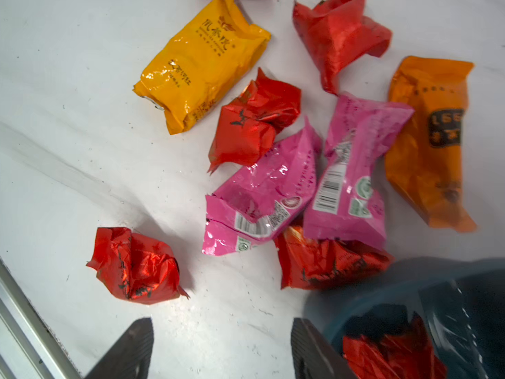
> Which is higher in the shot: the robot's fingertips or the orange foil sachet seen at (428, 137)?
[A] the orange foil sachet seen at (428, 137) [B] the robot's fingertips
A
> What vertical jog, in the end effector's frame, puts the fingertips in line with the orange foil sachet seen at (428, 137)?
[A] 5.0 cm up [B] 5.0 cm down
A
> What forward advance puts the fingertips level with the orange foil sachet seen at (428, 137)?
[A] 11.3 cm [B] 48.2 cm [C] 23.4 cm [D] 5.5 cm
A
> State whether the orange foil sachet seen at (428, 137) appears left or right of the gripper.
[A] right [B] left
A
